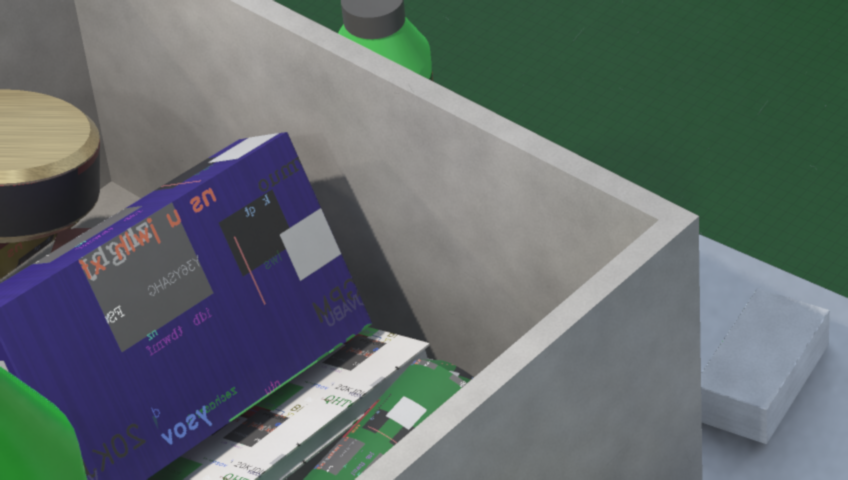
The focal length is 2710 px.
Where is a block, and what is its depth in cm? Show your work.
Position in the image: (762, 364)
Opposite edges: (723, 339), (800, 388)
Apparent size = √((800 - 723)² + (388 - 339)²) = 91 px
Real size ≈ 4.1 cm
Distance = focal length × real size / apparent size = 2710 × 4.1 / 91 = 122.1 cm
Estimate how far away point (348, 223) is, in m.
1.24
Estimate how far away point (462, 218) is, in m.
1.17
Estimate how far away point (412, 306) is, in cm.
123.7
